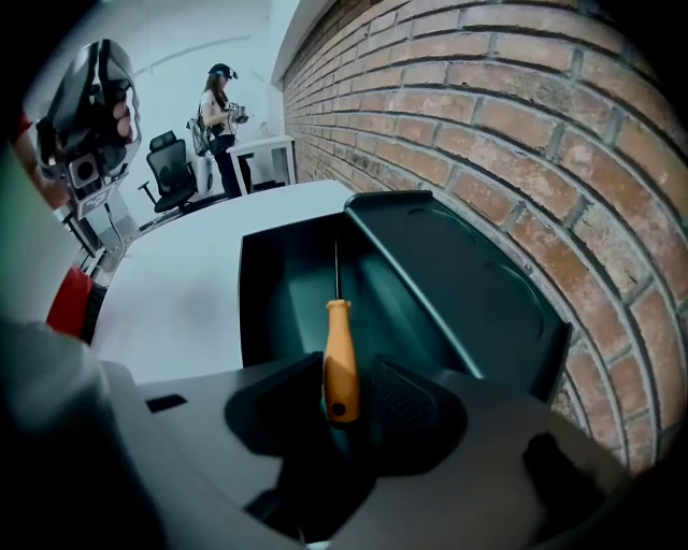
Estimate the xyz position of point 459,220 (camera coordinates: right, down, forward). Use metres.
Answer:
(0.145, -0.071, 0.181)

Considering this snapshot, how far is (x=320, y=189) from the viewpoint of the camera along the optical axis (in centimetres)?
38.0

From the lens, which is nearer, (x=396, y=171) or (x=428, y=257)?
(x=428, y=257)

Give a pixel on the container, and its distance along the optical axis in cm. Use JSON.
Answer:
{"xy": [291, 291], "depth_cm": 18.4}

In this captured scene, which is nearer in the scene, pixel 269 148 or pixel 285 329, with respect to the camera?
pixel 285 329

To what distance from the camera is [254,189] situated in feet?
6.443

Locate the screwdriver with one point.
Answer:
(342,360)

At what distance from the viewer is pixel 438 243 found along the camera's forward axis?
0.489ft

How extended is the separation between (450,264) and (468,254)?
35mm

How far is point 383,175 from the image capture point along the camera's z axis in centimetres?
39.4

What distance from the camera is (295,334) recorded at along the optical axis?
0.515ft

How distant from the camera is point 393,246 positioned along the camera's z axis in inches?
5.55

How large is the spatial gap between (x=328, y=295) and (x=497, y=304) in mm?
167

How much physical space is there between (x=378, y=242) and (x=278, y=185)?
2.508m

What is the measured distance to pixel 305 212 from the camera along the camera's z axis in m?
0.305

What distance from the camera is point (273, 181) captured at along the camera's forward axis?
6.578 feet

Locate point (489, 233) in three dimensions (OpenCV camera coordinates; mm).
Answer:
(224, -66, 204)

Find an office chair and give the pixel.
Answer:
(170,171)

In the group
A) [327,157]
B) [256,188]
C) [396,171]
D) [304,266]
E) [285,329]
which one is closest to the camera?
[285,329]

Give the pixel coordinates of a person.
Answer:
[220,109]

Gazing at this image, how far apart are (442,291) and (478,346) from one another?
0.048m
